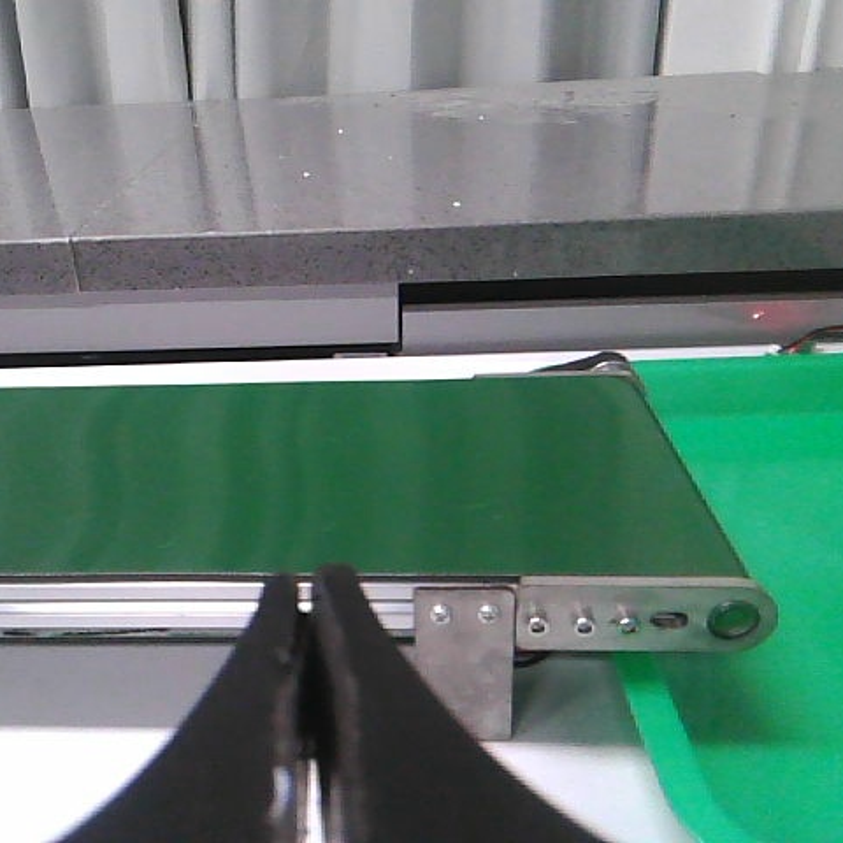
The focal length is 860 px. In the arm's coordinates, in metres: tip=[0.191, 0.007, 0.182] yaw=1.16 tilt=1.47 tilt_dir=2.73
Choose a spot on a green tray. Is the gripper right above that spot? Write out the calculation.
Green tray: at (757, 733)
Spot straight below the gripper: below the image
Offset right in the image ≈ 0.146 m
Offset up in the image ≈ 0.133 m
Image right, in the arm's axes = (cos(yaw), sin(yaw)) = (cos(1.16), sin(1.16)) = (0.399, 0.917)
Image up, in the arm's axes = (-sin(yaw), cos(yaw)) = (-0.917, 0.399)
Move = offset right × image right + offset up × image up = 0.146 × (0.399, 0.917) + 0.133 × (-0.917, 0.399) = (-0.064, 0.187) m
Target = tip + move = (0.191, 0.007) + (-0.064, 0.187) = (0.127, 0.194) m
Distance to move = √((-0.064)² + 0.187²) = 0.198 m
Lined up (within 0.02 m)? 0.198 ≥ 0.02, so no
